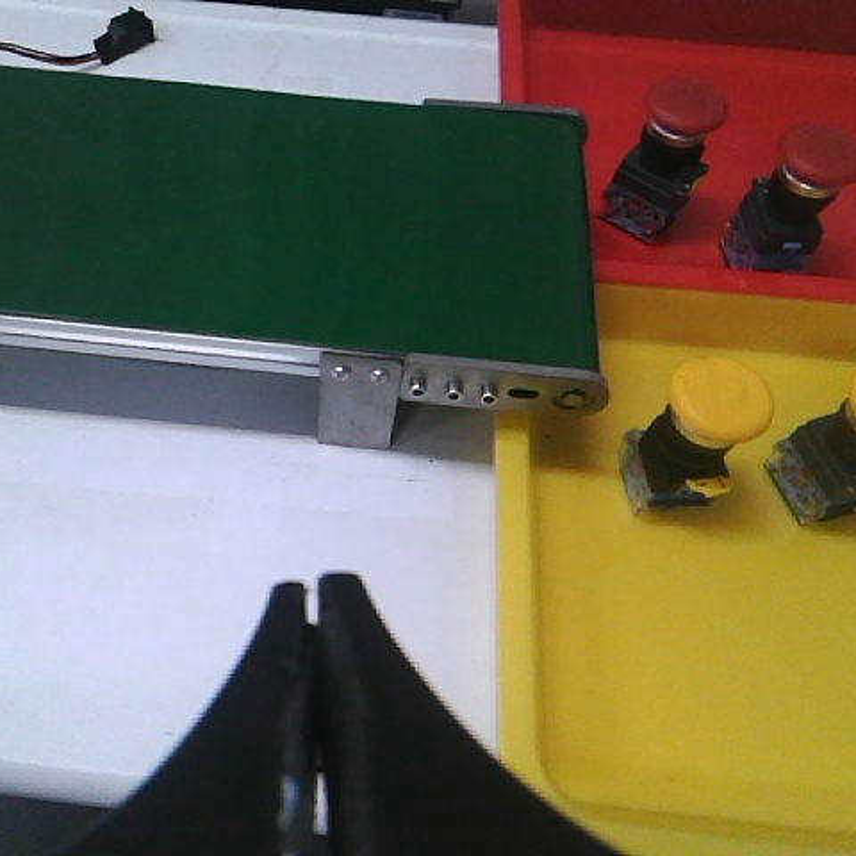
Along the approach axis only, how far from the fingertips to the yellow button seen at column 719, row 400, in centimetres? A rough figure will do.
21 cm forward.
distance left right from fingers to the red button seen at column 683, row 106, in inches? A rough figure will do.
7 in to the right, more or less.
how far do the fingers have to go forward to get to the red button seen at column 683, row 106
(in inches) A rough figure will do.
Roughly 13 in ahead of the tips.
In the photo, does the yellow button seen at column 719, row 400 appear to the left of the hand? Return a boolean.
False
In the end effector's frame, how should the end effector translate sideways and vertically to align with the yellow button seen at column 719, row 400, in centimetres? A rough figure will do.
It's 15 cm to the right and 4 cm down.
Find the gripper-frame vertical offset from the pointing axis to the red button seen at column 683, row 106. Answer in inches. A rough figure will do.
The gripper's vertical error to the red button seen at column 683, row 106, expressed in its own frame, is 2 in up.
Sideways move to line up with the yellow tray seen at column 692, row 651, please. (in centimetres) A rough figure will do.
From here, 15 cm to the right.
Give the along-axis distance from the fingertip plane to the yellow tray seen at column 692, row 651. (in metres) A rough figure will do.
0.20 m ahead.
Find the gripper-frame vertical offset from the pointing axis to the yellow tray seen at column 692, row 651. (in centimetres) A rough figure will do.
The gripper's vertical error to the yellow tray seen at column 692, row 651, expressed in its own frame, is 14 cm down.
